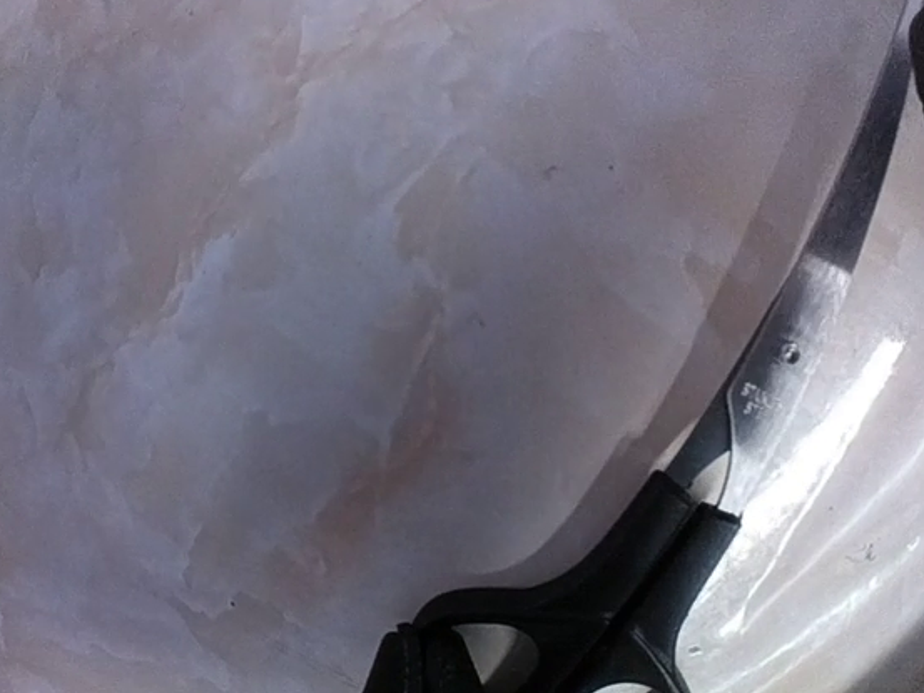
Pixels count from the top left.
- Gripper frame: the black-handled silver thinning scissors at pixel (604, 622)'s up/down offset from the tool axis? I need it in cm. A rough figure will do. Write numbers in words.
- One centimetre up
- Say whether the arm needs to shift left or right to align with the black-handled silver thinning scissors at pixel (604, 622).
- Right
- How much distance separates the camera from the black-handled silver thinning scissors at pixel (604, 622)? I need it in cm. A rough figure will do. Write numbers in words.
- Nine centimetres
